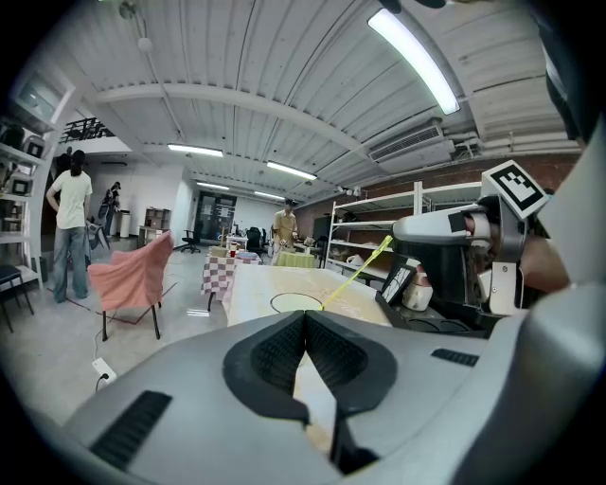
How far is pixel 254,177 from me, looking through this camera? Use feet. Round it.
~15 feet
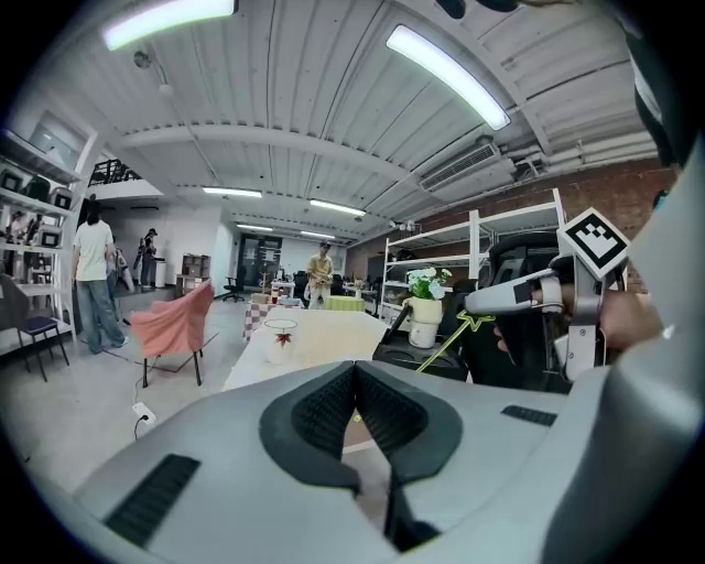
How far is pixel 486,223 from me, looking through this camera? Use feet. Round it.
~5 feet
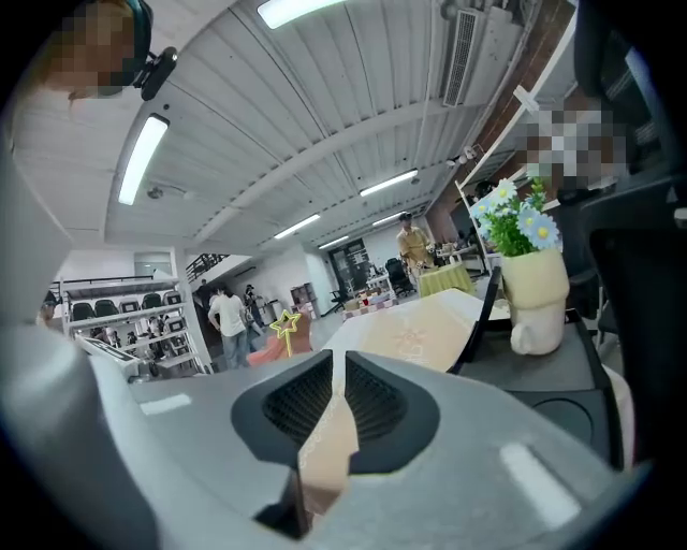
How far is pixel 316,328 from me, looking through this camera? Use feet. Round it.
~13 feet
